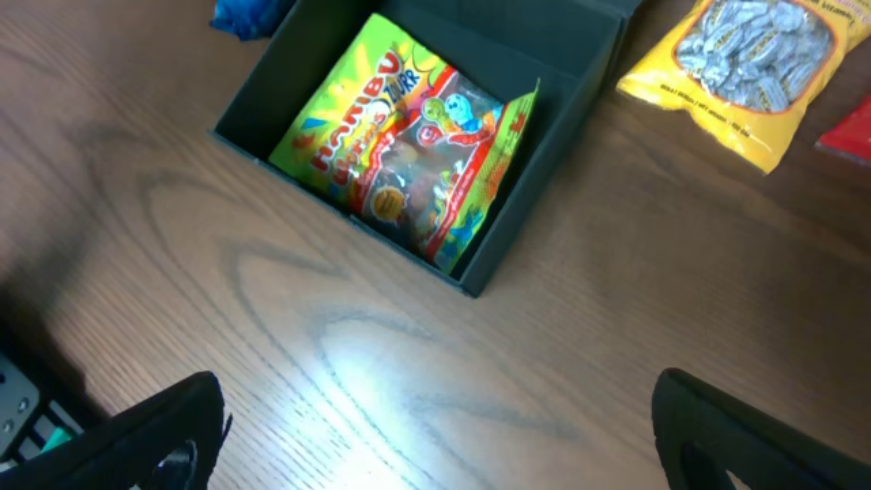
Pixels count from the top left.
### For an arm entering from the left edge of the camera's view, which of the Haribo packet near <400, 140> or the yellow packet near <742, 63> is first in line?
the Haribo packet

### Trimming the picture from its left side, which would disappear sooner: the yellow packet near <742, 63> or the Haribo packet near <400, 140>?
the Haribo packet

